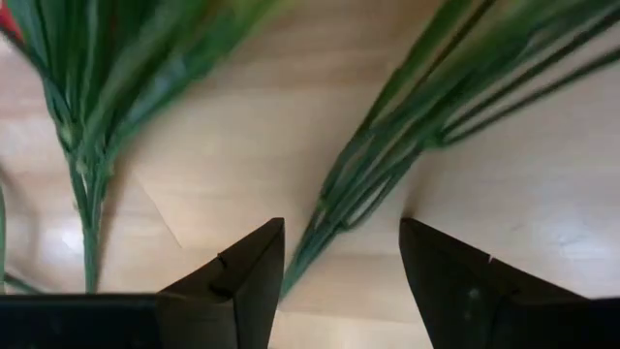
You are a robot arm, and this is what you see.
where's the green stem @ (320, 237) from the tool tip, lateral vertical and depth 7 mm to the left, 5 mm down, 2 mm forward
